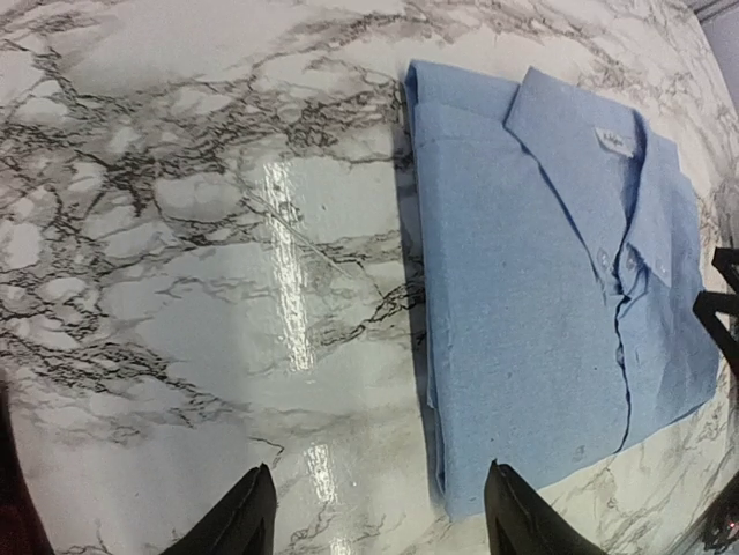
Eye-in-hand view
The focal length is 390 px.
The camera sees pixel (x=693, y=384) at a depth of 23.6 centimeters.
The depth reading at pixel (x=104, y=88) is 14.2 centimeters.
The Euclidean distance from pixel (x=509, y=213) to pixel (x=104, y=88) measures 20.9 centimeters.
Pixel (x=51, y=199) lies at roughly 13.3 centimeters from the camera.
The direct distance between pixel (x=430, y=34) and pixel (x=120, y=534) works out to 31.9 centimeters.
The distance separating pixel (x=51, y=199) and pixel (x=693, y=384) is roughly 43.5 centimeters.
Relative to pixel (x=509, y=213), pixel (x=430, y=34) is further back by 2.7 centimeters.
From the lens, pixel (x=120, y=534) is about 13.1 centimeters away.
